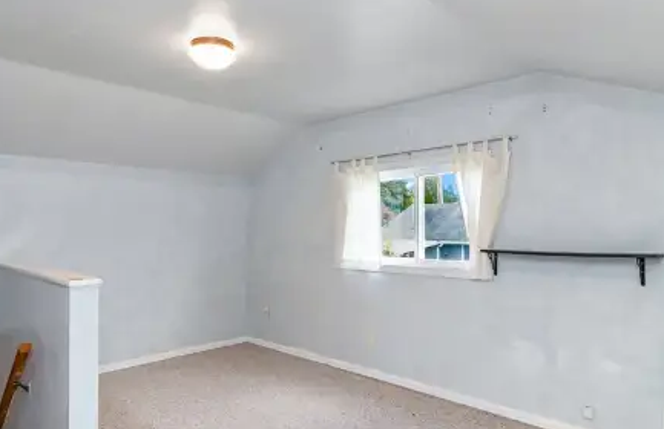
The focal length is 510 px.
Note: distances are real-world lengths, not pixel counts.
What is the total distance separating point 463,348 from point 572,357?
2.52 ft

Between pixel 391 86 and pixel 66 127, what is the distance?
8.22 ft

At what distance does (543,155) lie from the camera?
11.3 ft

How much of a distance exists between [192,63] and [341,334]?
2717 mm

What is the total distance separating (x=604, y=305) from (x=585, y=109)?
47.6 inches

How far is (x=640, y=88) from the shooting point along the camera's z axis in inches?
116

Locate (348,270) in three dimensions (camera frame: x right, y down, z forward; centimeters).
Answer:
(15, 51, 462)

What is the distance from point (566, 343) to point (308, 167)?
280cm

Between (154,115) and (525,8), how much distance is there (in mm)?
3008

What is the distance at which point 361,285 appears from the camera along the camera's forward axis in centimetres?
451

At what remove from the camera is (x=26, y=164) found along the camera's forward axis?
4.16 m

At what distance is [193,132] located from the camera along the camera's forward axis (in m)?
4.52

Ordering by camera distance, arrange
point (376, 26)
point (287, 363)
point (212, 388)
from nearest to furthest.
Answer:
point (376, 26) → point (212, 388) → point (287, 363)

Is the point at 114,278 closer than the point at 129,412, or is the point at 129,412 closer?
the point at 129,412

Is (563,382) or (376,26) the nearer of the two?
(376,26)

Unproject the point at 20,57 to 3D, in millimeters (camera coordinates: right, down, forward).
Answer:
(-1860, -935, 3003)

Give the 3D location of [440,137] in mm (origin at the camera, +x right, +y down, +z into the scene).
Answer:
(832, -591, 3993)

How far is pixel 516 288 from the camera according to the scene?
354 centimetres

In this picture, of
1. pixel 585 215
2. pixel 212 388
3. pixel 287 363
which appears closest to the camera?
pixel 585 215

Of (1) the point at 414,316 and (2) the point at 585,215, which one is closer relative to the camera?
(2) the point at 585,215

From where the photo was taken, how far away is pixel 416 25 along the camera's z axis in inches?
103

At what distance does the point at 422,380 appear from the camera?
4.03 meters

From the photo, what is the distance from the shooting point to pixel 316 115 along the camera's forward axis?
15.2 feet
